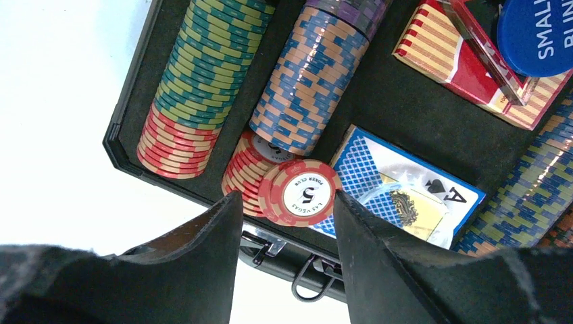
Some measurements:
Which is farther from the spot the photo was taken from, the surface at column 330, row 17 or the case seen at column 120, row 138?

The case seen at column 120, row 138 is the more distant one.

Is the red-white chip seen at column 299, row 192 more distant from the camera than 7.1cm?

Yep

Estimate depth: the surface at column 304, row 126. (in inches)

The surface at column 304, row 126 sits about 5.8in away.

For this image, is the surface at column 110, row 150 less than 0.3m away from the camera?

Yep

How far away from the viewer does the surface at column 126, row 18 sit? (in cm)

19.2cm.

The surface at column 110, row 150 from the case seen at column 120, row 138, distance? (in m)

About 0.009m apart.

